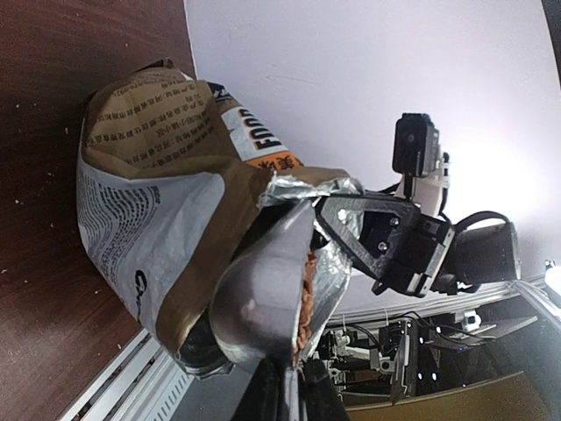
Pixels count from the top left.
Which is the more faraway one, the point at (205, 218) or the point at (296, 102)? The point at (296, 102).
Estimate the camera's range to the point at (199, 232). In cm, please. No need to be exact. 15cm.
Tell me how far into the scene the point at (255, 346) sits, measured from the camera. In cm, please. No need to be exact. 9cm.
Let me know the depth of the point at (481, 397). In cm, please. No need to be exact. 205cm.
